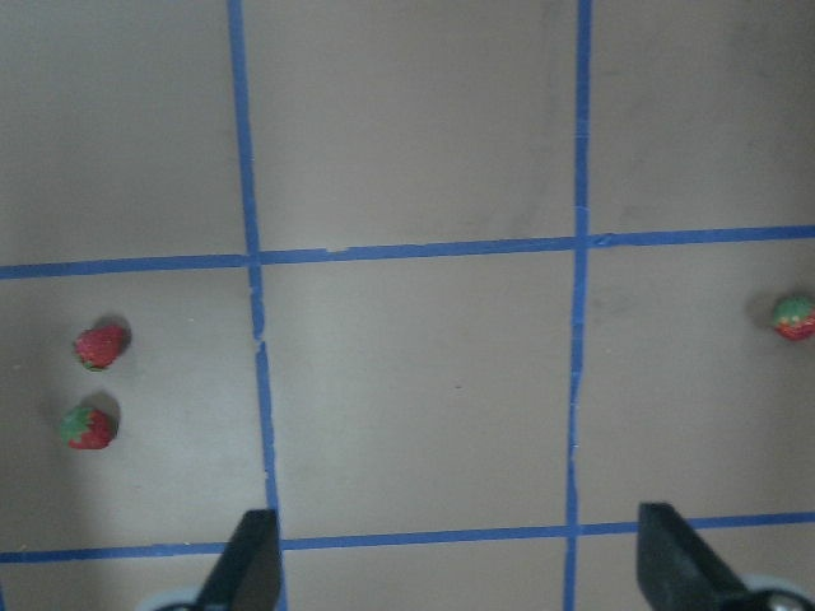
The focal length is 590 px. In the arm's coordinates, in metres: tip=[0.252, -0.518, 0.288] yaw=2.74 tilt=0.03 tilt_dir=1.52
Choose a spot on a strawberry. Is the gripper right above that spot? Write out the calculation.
Strawberry: pixel (85, 429)
Spot straight below the gripper: (425, 334)
Gap right in the picture ≈ -0.253 m
Gap up in the picture ≈ -0.062 m
Picture right, in the arm's axes = (cos(yaw), sin(yaw)) = (cos(2.74), sin(2.74)) = (-0.920, 0.391)
Picture up, in the arm's axes = (-sin(yaw), cos(yaw)) = (-0.391, -0.920)
Move = gap right × picture right + gap up × picture up = -0.253 × (-0.920, 0.391) + (-0.062) × (-0.391, -0.920) = (0.257, -0.042) m
Goal = tip + move = (0.252, -0.518) + (0.257, -0.042) = (0.509, -0.560) m
Distance to move = √(0.257² + (-0.042)²) = 0.260 m
Lined up (within 0.02 m)? 0.260 ≥ 0.02, so no
